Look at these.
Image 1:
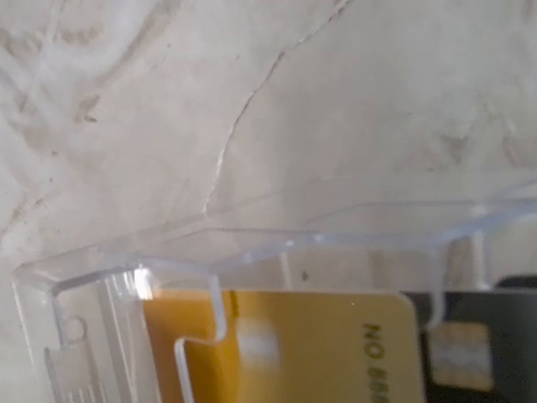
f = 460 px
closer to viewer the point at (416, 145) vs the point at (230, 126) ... the point at (230, 126)
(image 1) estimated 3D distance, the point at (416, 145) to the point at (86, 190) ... 12cm
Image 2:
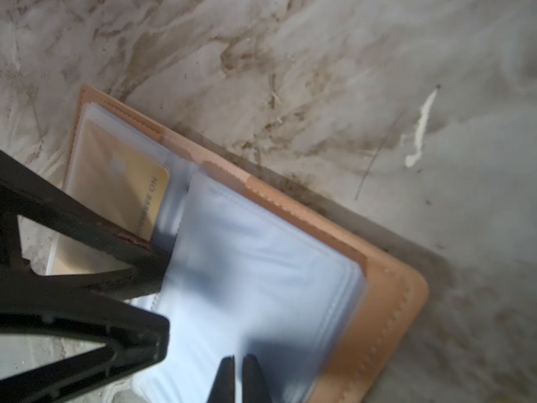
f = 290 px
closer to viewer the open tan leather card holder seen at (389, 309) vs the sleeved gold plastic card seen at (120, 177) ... the open tan leather card holder
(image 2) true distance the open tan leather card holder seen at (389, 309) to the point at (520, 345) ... 3cm
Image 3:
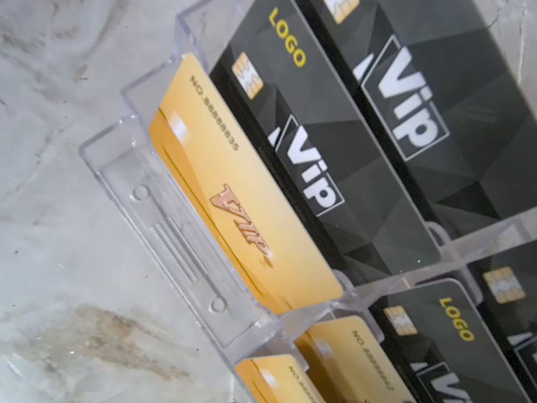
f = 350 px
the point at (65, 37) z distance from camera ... 18cm
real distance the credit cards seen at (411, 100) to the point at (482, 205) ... 4cm
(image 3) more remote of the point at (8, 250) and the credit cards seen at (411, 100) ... the point at (8, 250)
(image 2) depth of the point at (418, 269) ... 8cm
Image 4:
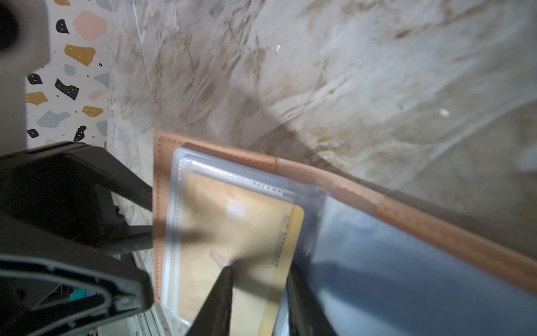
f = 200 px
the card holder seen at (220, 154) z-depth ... 9cm
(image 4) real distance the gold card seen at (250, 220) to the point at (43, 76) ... 63cm
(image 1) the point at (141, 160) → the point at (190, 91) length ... 2cm
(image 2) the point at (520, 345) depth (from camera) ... 7cm
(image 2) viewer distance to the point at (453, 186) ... 8cm
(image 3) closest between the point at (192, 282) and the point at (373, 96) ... the point at (373, 96)
